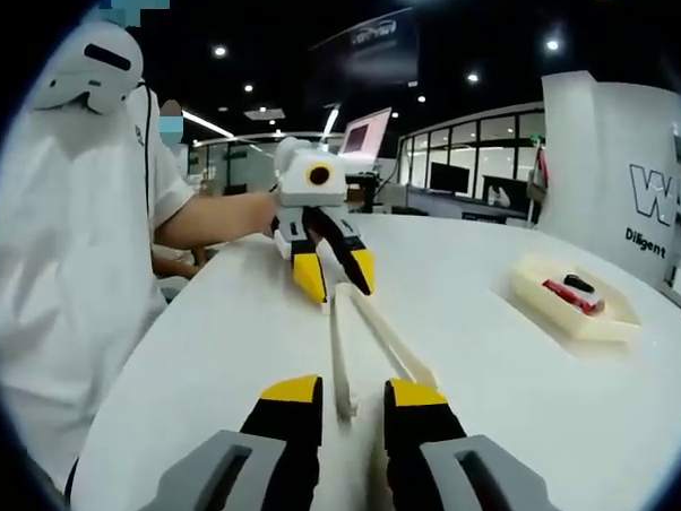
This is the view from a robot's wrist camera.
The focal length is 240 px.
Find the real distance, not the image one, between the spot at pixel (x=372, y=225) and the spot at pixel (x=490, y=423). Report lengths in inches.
Approximately 19.9 in.
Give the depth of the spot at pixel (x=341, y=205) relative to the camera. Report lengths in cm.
Maybe 28.7 cm.
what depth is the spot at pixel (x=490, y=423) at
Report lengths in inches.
The camera is 3.3 in from the spot at pixel (x=490, y=423).
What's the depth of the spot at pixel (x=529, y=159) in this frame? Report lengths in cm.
Somewhere near 245.1 cm.
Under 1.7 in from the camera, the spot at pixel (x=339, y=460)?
no
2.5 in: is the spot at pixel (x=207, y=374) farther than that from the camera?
yes
